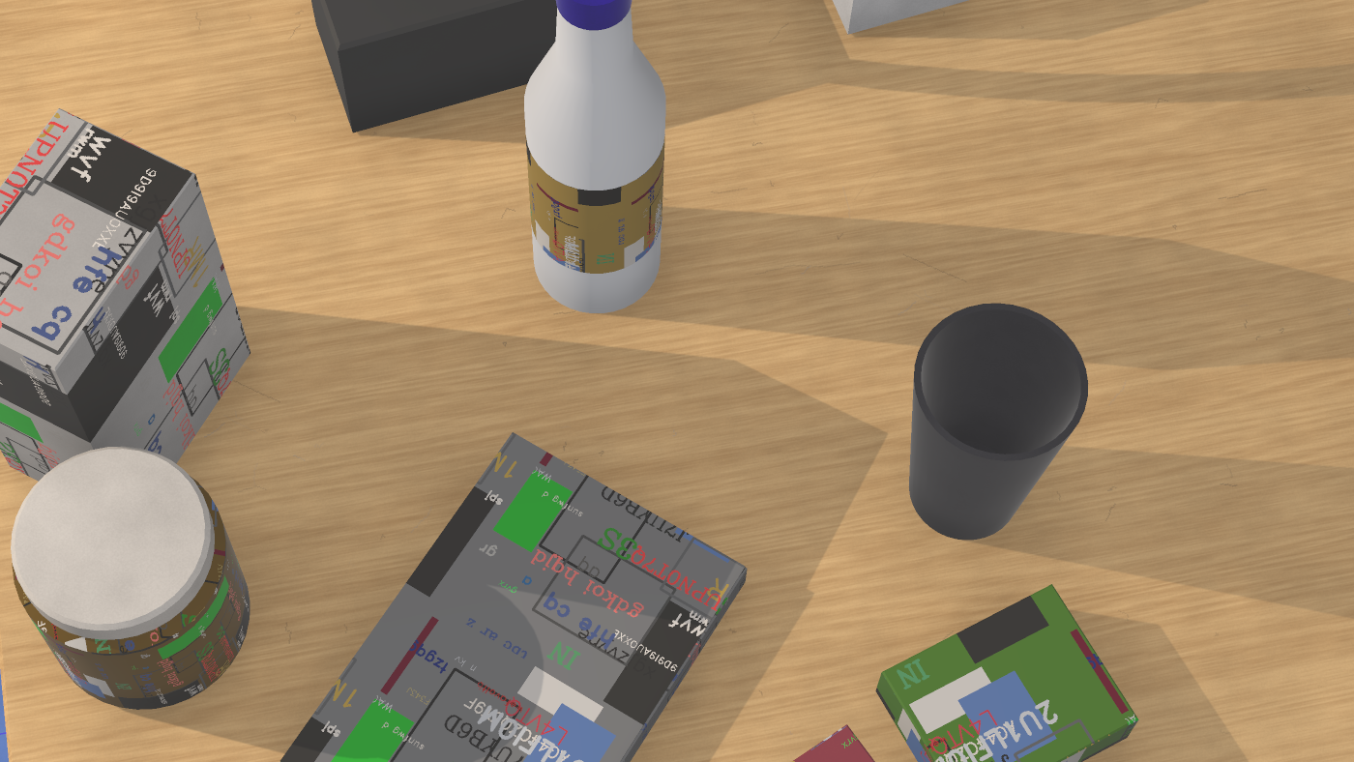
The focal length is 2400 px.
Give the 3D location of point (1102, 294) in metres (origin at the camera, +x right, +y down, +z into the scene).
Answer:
(0.201, -0.041, 1.135)

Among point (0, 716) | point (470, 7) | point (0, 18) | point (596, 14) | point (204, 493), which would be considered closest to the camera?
point (596, 14)

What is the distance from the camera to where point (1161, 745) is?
1040 millimetres

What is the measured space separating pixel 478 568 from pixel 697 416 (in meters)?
0.129

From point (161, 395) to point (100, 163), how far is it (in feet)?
0.385

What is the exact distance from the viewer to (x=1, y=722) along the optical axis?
177.5 cm

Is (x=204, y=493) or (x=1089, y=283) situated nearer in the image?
(x=204, y=493)

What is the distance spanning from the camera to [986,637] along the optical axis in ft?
3.380

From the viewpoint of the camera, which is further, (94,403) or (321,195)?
(321,195)

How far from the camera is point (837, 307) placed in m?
1.128

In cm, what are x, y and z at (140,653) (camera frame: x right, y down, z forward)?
(-21.7, 11.0, 96.8)

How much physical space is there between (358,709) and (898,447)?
273mm

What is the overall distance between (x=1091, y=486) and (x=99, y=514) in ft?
1.443

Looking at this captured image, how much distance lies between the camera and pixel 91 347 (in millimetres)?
944

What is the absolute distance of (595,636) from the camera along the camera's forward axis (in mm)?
1036

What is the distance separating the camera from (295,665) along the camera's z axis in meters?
1.046

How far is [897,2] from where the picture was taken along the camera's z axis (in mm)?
1181
